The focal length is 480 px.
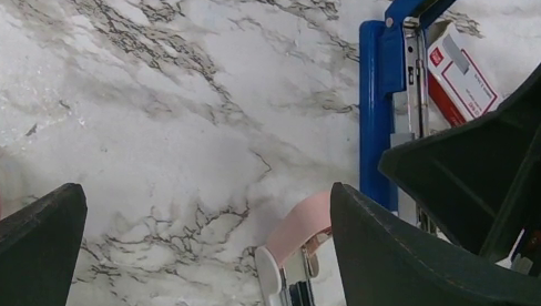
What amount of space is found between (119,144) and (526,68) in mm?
305

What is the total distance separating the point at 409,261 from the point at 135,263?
0.182 metres

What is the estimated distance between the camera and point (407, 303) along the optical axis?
0.296 ft

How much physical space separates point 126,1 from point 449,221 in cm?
19.1

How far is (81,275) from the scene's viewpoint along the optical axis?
0.230 meters

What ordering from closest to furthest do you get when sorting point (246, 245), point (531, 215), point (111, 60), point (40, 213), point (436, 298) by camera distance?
point (436, 298) → point (40, 213) → point (531, 215) → point (111, 60) → point (246, 245)

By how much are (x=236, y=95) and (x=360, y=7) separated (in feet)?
0.342

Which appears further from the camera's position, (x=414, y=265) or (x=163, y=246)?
(x=163, y=246)

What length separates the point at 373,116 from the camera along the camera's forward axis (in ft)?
0.970

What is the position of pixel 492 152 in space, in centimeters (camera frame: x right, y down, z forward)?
(9.4, 0.0, 21.2)

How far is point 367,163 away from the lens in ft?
0.978

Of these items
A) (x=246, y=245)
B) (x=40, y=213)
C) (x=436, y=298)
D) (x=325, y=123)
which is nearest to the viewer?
(x=436, y=298)

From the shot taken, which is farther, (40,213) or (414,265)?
(40,213)

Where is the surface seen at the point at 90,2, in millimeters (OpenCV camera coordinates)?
(-91, -76, 231)

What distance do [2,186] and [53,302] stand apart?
0.120 metres

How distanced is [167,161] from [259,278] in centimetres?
8.4

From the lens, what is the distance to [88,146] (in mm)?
231

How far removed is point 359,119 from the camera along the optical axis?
0.996 ft

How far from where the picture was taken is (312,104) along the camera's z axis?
288 millimetres

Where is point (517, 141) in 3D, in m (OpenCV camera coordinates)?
(0.100, -0.005, 0.203)

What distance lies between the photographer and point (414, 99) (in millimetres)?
286

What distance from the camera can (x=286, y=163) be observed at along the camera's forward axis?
280 millimetres

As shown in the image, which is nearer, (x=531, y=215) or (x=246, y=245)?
(x=531, y=215)
